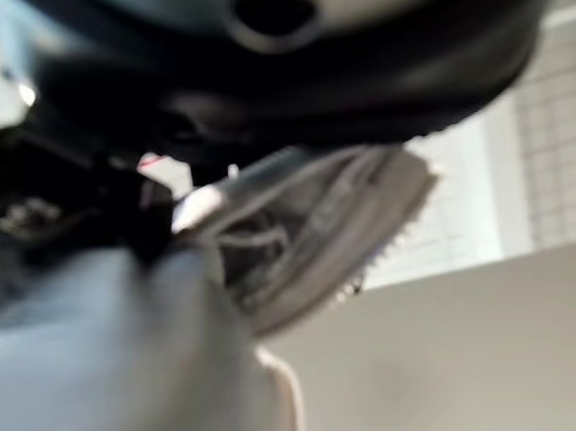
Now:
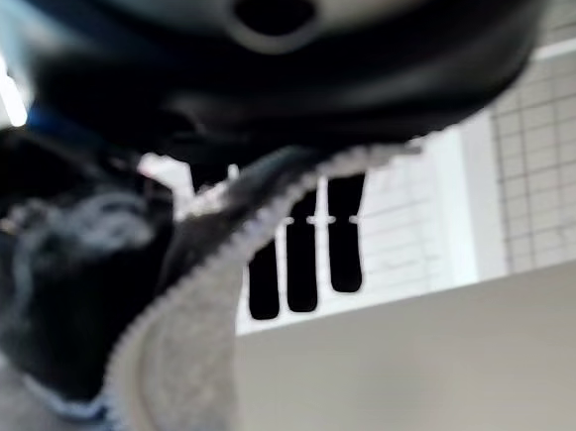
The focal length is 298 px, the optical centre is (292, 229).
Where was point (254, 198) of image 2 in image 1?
moved
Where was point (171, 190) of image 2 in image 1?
on the gripper
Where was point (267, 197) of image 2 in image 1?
moved
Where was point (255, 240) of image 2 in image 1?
moved
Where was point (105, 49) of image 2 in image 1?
on the gripper
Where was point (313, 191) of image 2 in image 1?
on the gripper
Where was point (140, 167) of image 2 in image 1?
on the gripper
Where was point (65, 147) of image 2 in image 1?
on the gripper
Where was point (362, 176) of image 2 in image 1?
on the gripper
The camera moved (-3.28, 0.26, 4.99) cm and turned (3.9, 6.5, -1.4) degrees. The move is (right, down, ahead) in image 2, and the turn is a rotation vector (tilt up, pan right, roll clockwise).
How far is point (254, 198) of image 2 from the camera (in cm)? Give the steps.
Same point in image 1: it moved, so can't triangulate
Depth by eye ≈ 6.2 cm
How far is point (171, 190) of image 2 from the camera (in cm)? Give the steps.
Same point in image 1: it moves with the camera, so can't triangulate
Depth by eye ≈ 6.7 cm
